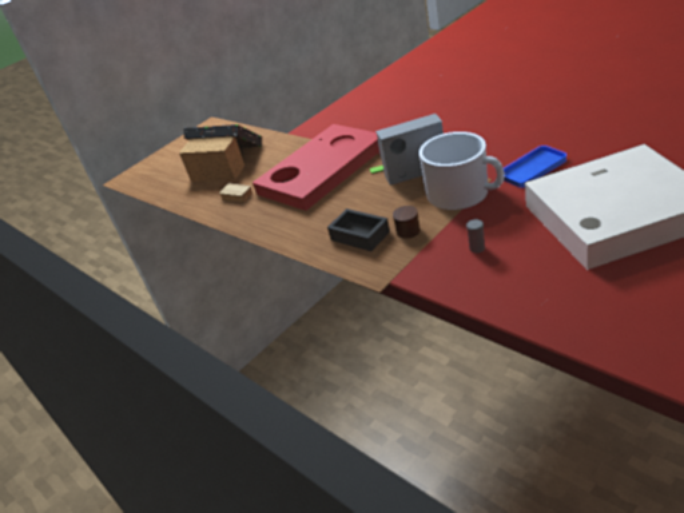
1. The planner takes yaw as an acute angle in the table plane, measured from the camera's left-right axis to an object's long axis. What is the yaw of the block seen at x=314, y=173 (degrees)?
49
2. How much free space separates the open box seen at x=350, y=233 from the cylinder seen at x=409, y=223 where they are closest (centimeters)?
0.8
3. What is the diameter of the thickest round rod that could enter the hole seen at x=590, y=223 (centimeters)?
2.5
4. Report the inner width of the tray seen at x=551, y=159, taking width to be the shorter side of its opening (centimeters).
4.5
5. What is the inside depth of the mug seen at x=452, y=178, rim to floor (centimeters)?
6.7
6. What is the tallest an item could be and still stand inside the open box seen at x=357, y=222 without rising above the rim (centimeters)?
1.8
